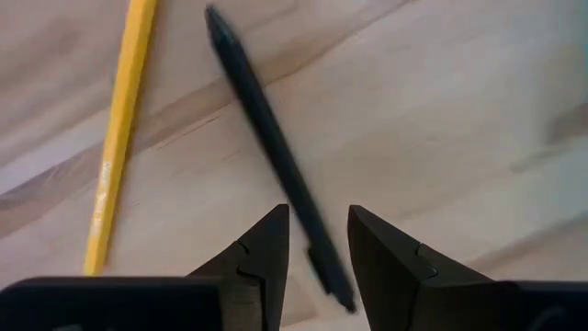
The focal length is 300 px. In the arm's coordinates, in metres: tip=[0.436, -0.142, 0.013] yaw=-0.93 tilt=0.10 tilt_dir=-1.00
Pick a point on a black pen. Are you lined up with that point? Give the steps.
Black pen: at (275, 165)
Spot straight below the gripper: (316, 199)
Offset right in the picture: about -0.017 m
Offset up in the picture: about 0.016 m
Picture right, in the arm's axes = (cos(yaw), sin(yaw)) = (cos(-0.93), sin(-0.93)) = (0.598, -0.802)
Picture up, in the arm's axes = (-sin(yaw), cos(yaw)) = (0.802, 0.598)
Move = offset right * picture right + offset up * picture up = -0.017 * (0.598, -0.802) + 0.016 * (0.802, 0.598) = (0.003, 0.023) m
New position = tip + move = (0.436, -0.142) + (0.003, 0.023) = (0.439, -0.119) m
Distance to move = sqrt(0.003^2 + 0.023^2) = 0.023 m
Lined up (within 0.02 m)? 0.023 >= 0.02, so no
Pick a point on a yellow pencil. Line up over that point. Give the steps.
Yellow pencil: at (116, 146)
Spot straight below the gripper: (316, 199)
Offset right in the picture: about -0.076 m
Offset up in the picture: about 0.025 m
Picture right, in the arm's axes = (cos(yaw), sin(yaw)) = (cos(-0.93), sin(-0.93)) = (0.598, -0.802)
Picture up, in the arm's axes = (-sin(yaw), cos(yaw)) = (0.802, 0.598)
Move = offset right * picture right + offset up * picture up = -0.076 * (0.598, -0.802) + 0.025 * (0.802, 0.598) = (-0.025, 0.076) m
New position = tip + move = (0.436, -0.142) + (-0.025, 0.076) = (0.411, -0.066) m
Distance to move = sqrt((-0.025)^2 + 0.076^2) = 0.080 m
Lined up before moving (within 0.02 m)? 0.080 >= 0.02, so no
